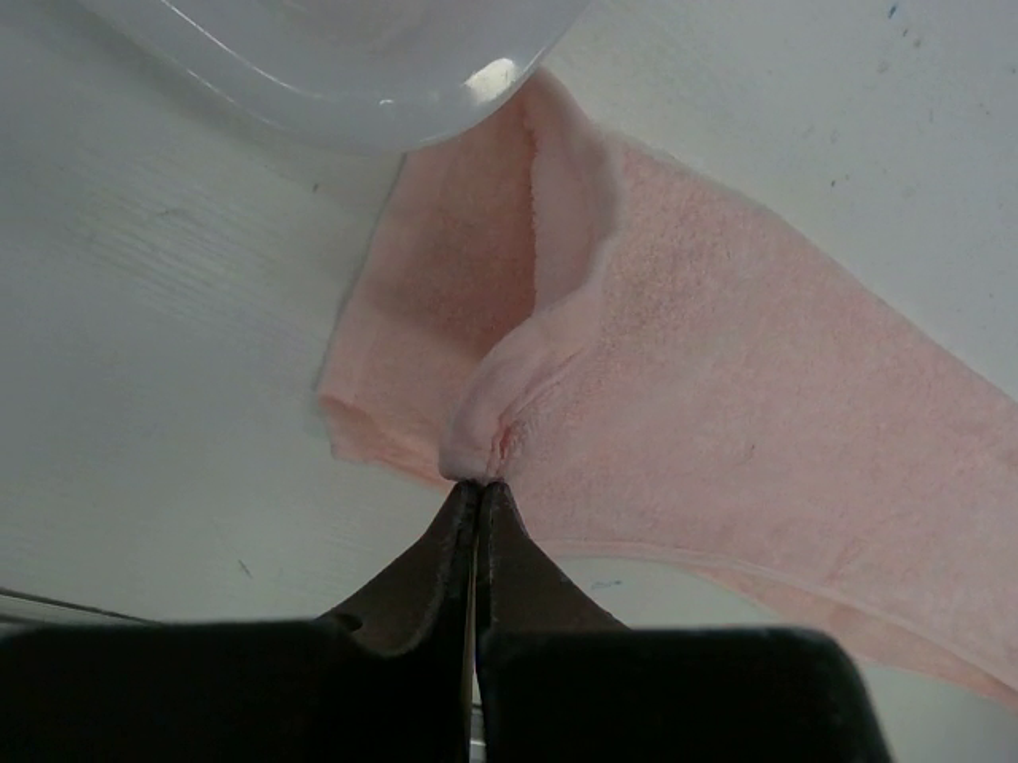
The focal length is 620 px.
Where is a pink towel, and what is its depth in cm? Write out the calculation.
Pixel: (775, 414)
Opposite edges: (654, 559), (797, 235)
Size in the image = √((797 - 654)² + (559 - 235)²) = 354 px
Physical size ≈ 16.4 cm
Distance from the camera = focal length × physical size / size in the image = 620 × 16.4 / 354 = 28.7 cm
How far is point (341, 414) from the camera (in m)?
0.23
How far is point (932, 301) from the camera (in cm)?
29.1
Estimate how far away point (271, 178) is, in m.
0.20
